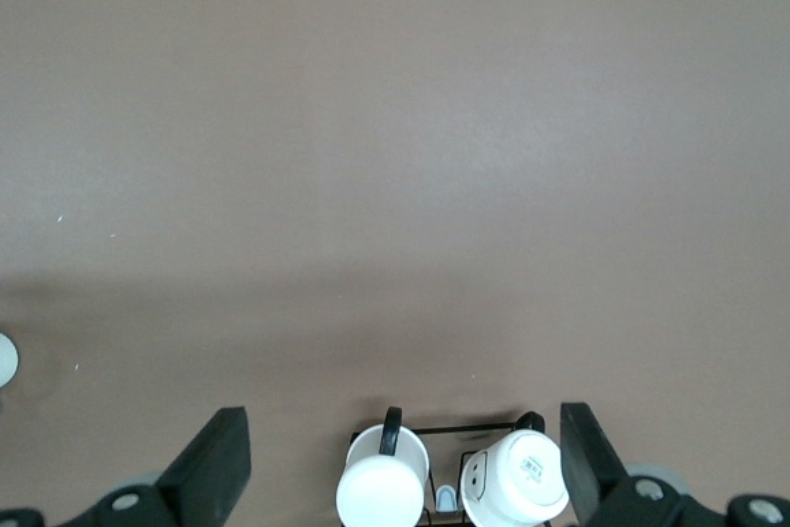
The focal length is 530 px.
**fingertips to the cup at (380,489) under 190 millimetres?**
no

